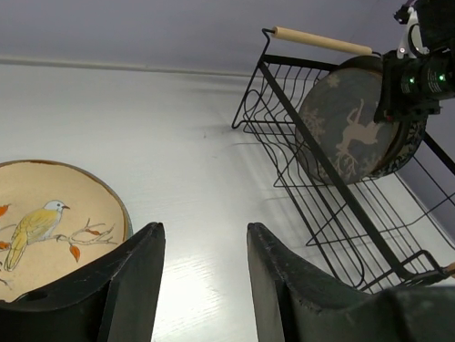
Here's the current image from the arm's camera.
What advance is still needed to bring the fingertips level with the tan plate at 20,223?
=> Looks like 142 millimetres.
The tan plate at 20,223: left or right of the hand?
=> Pretty sure it's left.
